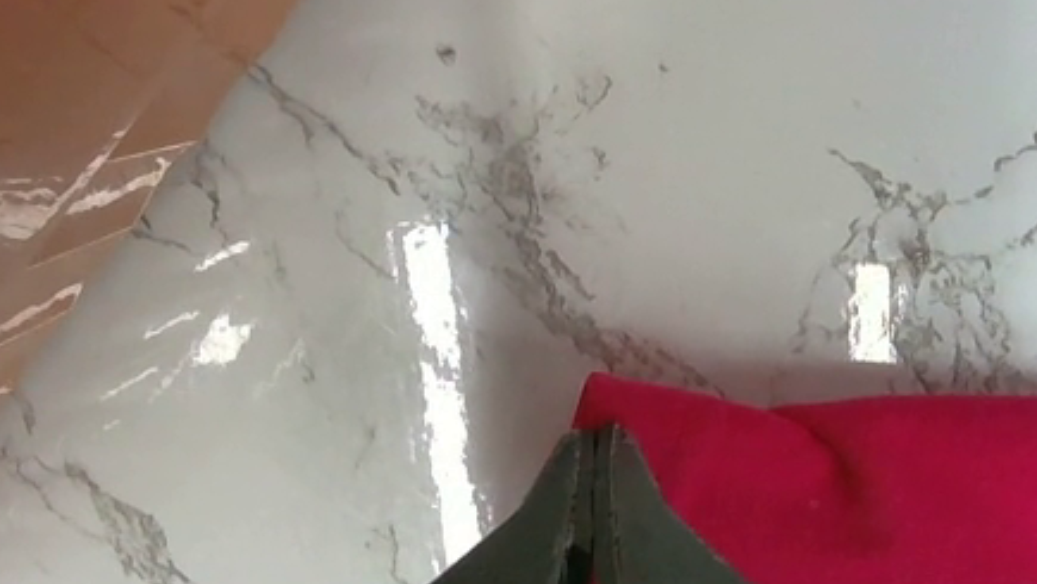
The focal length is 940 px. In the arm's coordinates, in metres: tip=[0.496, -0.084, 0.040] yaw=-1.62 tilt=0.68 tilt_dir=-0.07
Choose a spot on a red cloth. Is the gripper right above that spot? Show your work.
Red cloth: pixel (1021, 549)
Going straight down, the gripper lands at: (593, 419)
Offset right in the image ~ 0.081 m
Offset up in the image ~ -0.027 m
Image right, in the arm's axes = (cos(yaw), sin(yaw)) = (cos(-1.62), sin(-1.62)) = (-0.049, -0.999)
Image up, in the arm's axes = (-sin(yaw), cos(yaw)) = (0.999, -0.049)
Move = offset right * image right + offset up * image up = 0.081 * (-0.049, -0.999) + (-0.027) * (0.999, -0.049) = (-0.031, -0.080) m
New position = tip + move = (0.496, -0.084) + (-0.031, -0.080) = (0.465, -0.164) m
Distance to move = sqrt((-0.031)**2 + (-0.080)**2) = 0.086 m
Lined up (within 0.02 m)? 0.086 >= 0.02, so no
